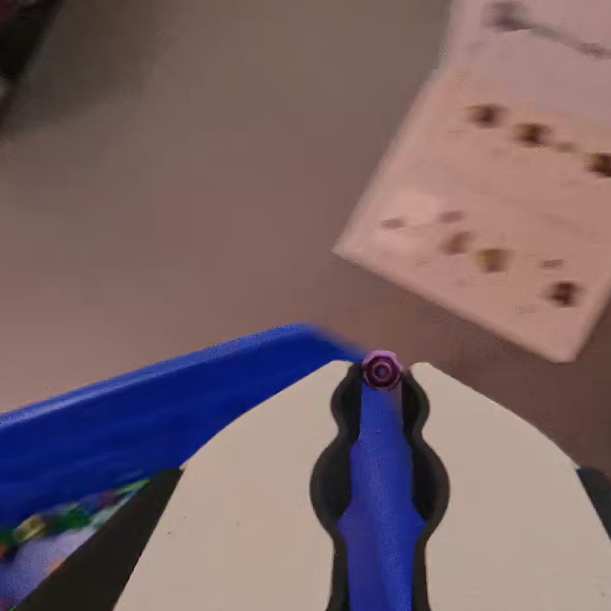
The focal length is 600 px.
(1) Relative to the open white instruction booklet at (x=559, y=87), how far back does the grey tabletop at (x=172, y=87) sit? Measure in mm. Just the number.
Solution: 77
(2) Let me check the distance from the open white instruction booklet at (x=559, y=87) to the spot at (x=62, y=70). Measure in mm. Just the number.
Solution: 265
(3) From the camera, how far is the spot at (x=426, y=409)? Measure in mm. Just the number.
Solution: 106
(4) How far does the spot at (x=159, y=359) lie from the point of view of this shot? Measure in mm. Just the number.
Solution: 311
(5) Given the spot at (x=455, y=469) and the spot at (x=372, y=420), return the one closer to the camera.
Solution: spot at (x=455, y=469)
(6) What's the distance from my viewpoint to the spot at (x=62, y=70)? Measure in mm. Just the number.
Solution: 379
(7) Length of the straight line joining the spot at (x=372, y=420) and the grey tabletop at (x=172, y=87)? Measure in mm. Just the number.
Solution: 223
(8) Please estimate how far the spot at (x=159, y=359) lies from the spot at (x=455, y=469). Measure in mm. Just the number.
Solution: 241
